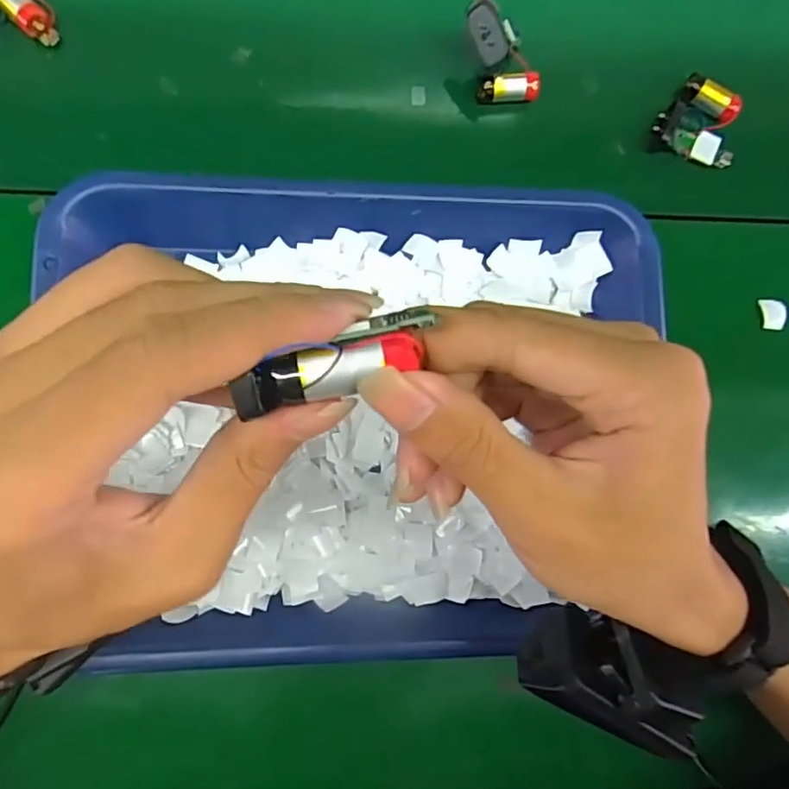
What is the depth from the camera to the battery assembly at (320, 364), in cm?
14.0
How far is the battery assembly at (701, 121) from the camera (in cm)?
37.7
